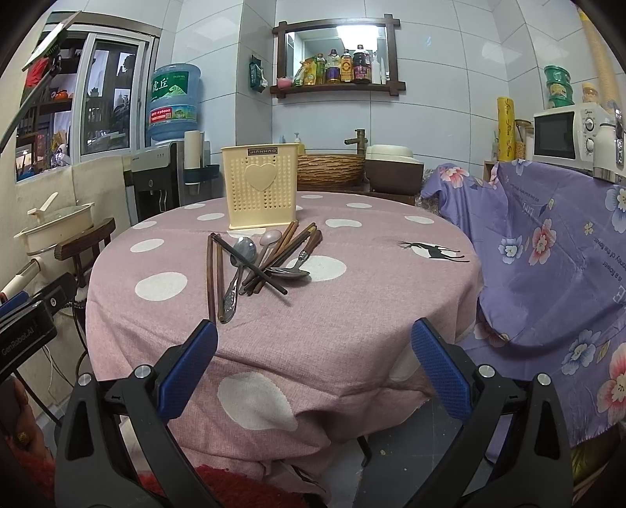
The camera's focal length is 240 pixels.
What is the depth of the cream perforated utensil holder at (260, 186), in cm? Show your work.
Physical size ≈ 13.0 cm
Edges: (225, 188), (296, 182)
Size in the image = sqrt((296 - 225)^2 + (188 - 182)^2) = 71 px
Depth = focal length * physical size / size in the image = 240 * 13.0 / 71 = 43.9 cm
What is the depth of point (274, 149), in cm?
39.5
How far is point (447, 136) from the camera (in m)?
1.082
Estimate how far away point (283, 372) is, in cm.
15.3
